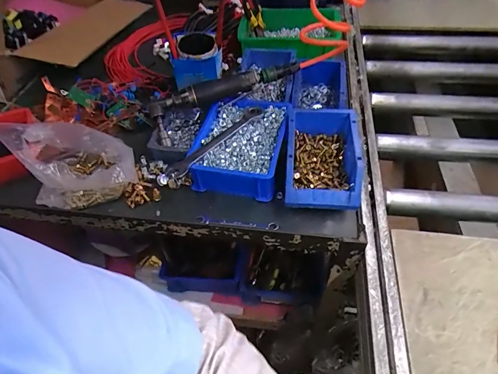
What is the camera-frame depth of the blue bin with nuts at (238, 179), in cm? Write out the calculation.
Opposite edges: (245, 98), (229, 194)
Actual span across the view ≈ 17.4 cm
Span in the image = √((245 − 229)² + (194 − 98)²) = 97 px
Focal length ≈ 340 px
Depth = focal length × actual span ÷ span in the image = 340 × 17.4 ÷ 97 = 61.0 cm
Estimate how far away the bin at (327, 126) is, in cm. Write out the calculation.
Opposite edges: (324, 109), (324, 209)
Actual span across the view ≈ 16.5 cm
Span in the image = 209 − 109 = 100 px
Depth = focal length × actual span ÷ span in the image = 340 × 16.5 ÷ 100 = 56.1 cm
